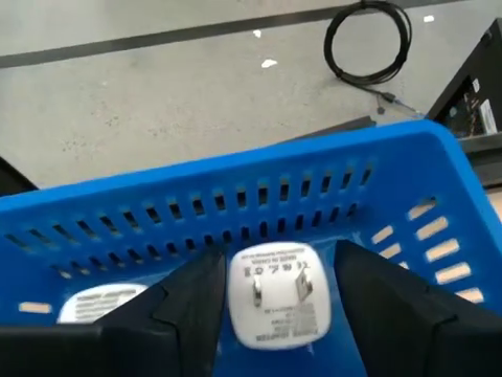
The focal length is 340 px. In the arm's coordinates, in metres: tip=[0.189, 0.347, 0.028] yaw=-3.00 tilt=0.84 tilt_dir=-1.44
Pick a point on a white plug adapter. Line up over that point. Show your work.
White plug adapter: at (270, 293)
Going straight down, the gripper lands at: (278, 251)
Offset right in the image ≈ -0.003 m
Offset up in the image ≈ -0.015 m
Image right, in the arm's axes = (cos(yaw), sin(yaw)) = (cos(-3.00), sin(-3.00)) = (-0.990, -0.141)
Image up, in the arm's axes = (-sin(yaw), cos(yaw)) = (0.141, -0.990)
Move = offset right * image right + offset up * image up = -0.003 * (-0.990, -0.141) + (-0.015) * (0.141, -0.990) = (0.001, 0.015) m
New position = tip + move = (0.189, 0.347) + (0.001, 0.015) = (0.190, 0.362) m
Length of the move = sqrt(0.001^2 + 0.015^2) = 0.015 m
Lined up before moving (within 0.02 m)? 0.015 < 0.02, so yes
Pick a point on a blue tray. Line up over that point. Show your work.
Blue tray: at (223, 189)
Going straight down, the gripper lands at: (278, 251)
Offset right in the image ≈ -0.017 m
Offset up in the image ≈ 0.014 m
Image right, in the arm's axes = (cos(yaw), sin(yaw)) = (cos(-3.00), sin(-3.00)) = (-0.990, -0.141)
Image up, in the arm's axes = (-sin(yaw), cos(yaw)) = (0.141, -0.990)
Move = offset right * image right + offset up * image up = -0.017 * (-0.990, -0.141) + 0.014 * (0.141, -0.990) = (0.019, -0.011) m
New position = tip + move = (0.189, 0.347) + (0.019, -0.011) = (0.208, 0.336) m
Length of the move = sqrt(0.019^2 + (-0.011)^2) = 0.022 m
Lined up before moving (within 0.02 m)? 0.022 >= 0.02, so no
